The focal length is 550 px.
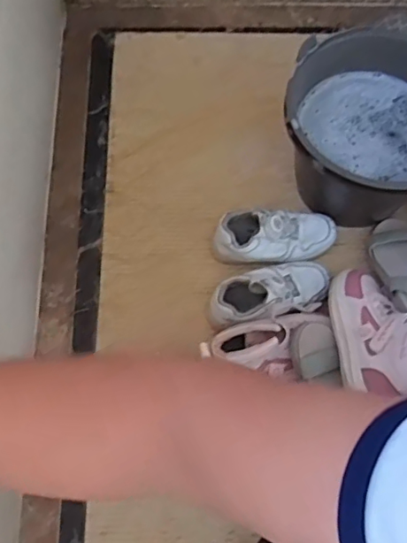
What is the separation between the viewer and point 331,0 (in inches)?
45.70

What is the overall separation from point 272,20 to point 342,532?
111.3 centimetres

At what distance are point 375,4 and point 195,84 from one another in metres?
0.459

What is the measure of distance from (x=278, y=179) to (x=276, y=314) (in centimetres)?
26.7

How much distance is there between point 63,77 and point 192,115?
11.24 inches

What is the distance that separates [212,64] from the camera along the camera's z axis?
3.430 ft

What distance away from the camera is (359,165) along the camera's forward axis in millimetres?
824

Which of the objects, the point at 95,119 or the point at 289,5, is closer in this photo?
the point at 95,119

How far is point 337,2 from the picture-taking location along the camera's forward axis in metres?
1.166

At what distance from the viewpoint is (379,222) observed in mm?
925

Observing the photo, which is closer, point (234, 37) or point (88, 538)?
point (88, 538)

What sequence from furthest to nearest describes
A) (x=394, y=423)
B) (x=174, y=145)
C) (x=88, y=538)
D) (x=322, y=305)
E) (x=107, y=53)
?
(x=107, y=53) → (x=174, y=145) → (x=322, y=305) → (x=88, y=538) → (x=394, y=423)

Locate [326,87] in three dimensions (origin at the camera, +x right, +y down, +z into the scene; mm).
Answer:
(201, -297, 893)

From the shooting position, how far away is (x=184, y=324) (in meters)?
0.864

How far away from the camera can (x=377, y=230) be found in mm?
925

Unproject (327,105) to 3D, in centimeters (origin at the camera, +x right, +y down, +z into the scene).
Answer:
(20.0, -26.5, 88.0)

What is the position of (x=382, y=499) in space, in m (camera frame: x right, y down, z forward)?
(0.073, 0.092, 0.215)

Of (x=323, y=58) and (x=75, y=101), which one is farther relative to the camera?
(x=75, y=101)

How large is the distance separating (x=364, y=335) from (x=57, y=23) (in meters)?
0.858

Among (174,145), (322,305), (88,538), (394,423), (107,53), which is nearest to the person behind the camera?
(394,423)

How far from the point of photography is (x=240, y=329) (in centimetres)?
77.0

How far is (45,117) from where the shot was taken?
3.293ft

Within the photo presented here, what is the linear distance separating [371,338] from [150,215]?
1.394 feet
